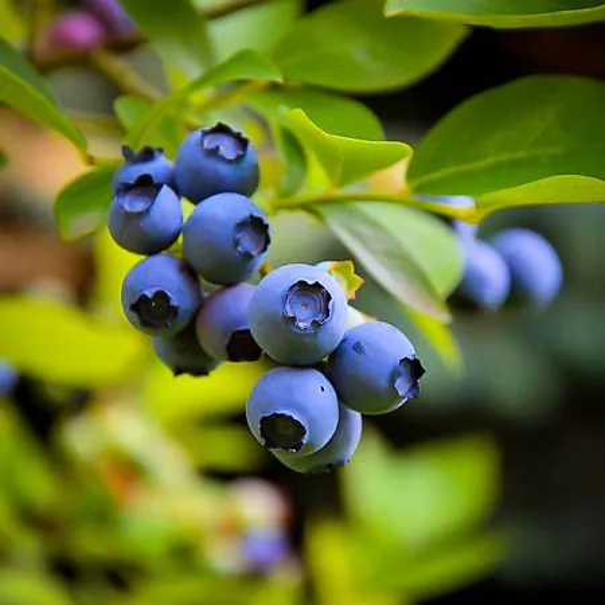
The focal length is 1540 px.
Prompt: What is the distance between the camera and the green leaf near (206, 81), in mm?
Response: ~240 mm.

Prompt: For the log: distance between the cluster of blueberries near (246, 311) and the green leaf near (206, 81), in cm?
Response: ~3.8 cm.

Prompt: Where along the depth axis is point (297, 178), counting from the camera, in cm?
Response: ~26.1 cm.

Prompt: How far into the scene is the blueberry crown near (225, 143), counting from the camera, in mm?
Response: ~233 mm.

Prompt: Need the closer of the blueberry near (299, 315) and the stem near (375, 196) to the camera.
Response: The blueberry.

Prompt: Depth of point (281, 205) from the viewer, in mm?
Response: ~257 mm.

